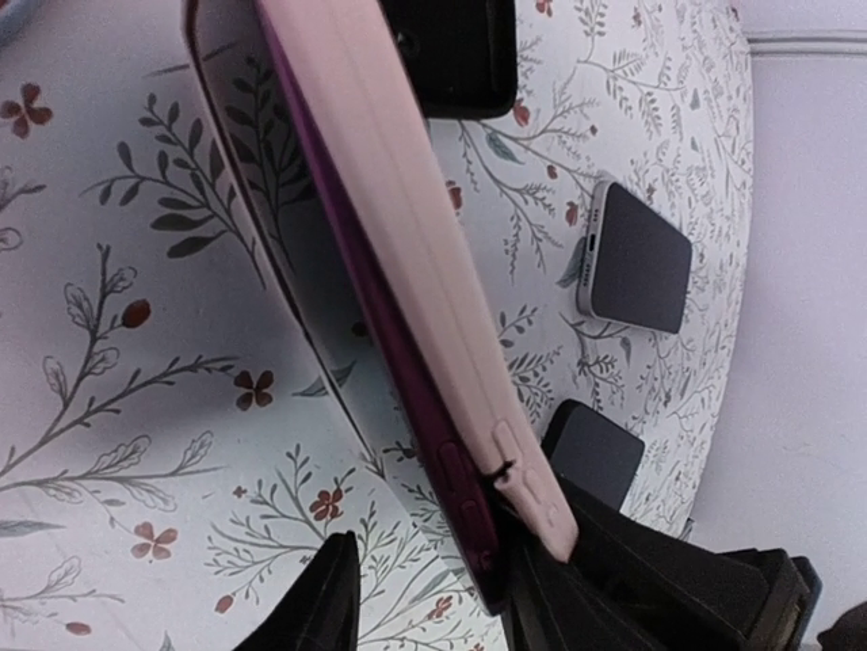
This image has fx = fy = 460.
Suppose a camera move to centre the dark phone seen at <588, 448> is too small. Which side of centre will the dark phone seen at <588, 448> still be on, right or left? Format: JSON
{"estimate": "right"}
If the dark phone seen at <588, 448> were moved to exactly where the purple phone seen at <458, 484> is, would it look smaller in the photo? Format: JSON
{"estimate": "no"}
